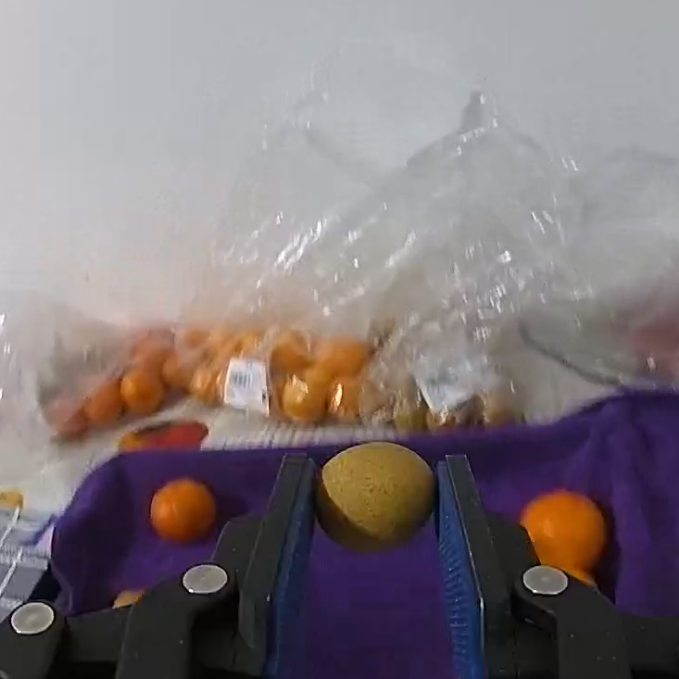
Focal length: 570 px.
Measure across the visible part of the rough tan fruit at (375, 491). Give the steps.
Physical size ≈ 2.3 cm
Edges: (375, 441), (375, 550)
Apparent size = 550 − 441 = 109 px
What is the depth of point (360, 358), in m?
0.424
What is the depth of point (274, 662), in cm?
6.5
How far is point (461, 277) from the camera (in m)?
0.355
